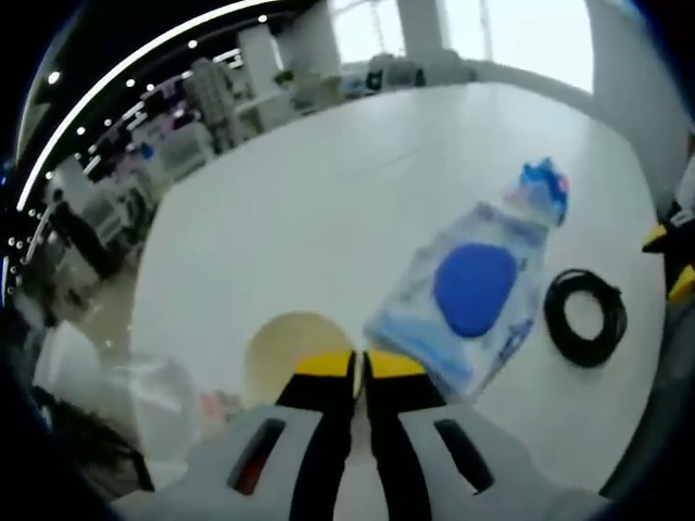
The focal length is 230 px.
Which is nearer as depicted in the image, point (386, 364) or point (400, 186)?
point (386, 364)

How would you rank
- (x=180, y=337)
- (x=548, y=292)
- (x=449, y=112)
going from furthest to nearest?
(x=449, y=112) > (x=180, y=337) > (x=548, y=292)

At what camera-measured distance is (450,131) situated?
1.545 feet

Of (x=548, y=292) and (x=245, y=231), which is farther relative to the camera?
(x=245, y=231)

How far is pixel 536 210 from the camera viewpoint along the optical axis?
0.24m

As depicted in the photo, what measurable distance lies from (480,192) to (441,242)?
14.2cm

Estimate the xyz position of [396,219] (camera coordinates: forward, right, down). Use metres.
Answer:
(0.285, 0.050, -0.044)

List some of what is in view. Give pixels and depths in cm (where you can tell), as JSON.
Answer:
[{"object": "cable", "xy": [585, 316]}, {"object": "bag", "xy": [466, 295], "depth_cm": 18.4}, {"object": "cup", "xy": [285, 353], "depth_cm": 10.6}, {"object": "packet", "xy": [545, 187], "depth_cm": 21.8}]

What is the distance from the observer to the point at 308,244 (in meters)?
0.28

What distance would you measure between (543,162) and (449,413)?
1.339 feet

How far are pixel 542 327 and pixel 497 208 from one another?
0.568 feet

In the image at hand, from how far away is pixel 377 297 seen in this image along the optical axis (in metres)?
0.22

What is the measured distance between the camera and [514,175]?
31.8cm

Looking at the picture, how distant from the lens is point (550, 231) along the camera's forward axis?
22.6cm

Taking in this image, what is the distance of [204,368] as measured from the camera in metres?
0.19

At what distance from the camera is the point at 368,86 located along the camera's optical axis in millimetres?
1989

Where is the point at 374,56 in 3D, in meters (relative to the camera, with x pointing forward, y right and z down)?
(1.995, 0.207, -2.363)

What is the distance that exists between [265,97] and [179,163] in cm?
123.5
